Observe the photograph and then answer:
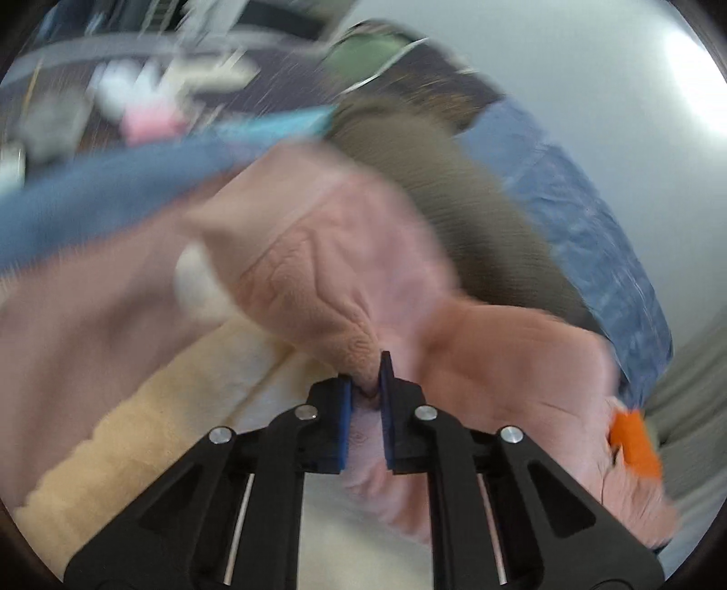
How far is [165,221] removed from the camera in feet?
0.522

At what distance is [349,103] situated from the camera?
1.167 ft

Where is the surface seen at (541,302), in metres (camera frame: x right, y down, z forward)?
(0.148, 0.011, 0.198)

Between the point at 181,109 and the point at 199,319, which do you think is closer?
the point at 199,319

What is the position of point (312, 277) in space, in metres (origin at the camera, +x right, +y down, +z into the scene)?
(-0.019, -0.004, 0.105)

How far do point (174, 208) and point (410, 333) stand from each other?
188mm

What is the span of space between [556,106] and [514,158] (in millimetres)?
404

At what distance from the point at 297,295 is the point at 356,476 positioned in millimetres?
84

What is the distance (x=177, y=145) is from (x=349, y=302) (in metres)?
0.223

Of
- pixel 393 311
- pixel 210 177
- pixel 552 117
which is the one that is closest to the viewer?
pixel 393 311

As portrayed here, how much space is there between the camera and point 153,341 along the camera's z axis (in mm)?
124

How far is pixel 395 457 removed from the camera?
0.209ft

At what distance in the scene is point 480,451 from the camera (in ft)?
0.211

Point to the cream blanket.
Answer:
[182, 409]

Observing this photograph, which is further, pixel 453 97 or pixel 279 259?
pixel 453 97

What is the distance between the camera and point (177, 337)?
0.449 feet

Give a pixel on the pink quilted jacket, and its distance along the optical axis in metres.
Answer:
(327, 272), 0.107 metres

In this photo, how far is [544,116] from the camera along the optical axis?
0.796m

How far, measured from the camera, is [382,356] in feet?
0.357
